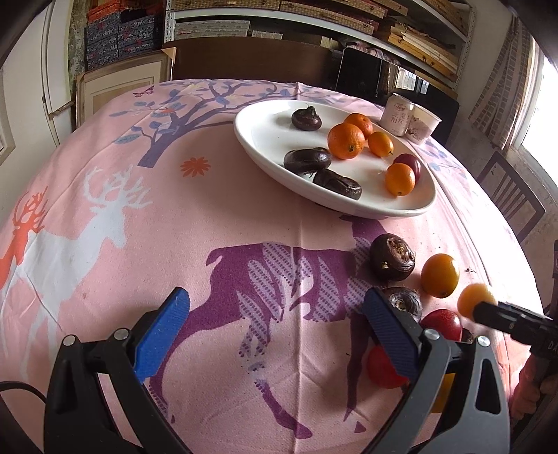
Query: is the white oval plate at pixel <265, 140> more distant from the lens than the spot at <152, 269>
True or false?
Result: True
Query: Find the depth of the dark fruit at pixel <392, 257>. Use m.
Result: It's roughly 0.141 m from the lens.
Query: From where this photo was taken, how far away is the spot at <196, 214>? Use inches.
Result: Close to 6.4 in.
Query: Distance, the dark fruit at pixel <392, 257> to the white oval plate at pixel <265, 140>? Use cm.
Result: About 18.6 cm, straight-line.
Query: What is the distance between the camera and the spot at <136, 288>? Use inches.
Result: 4.6 in or so.
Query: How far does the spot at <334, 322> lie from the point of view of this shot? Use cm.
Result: The spot at <334, 322> sits about 12.5 cm away.
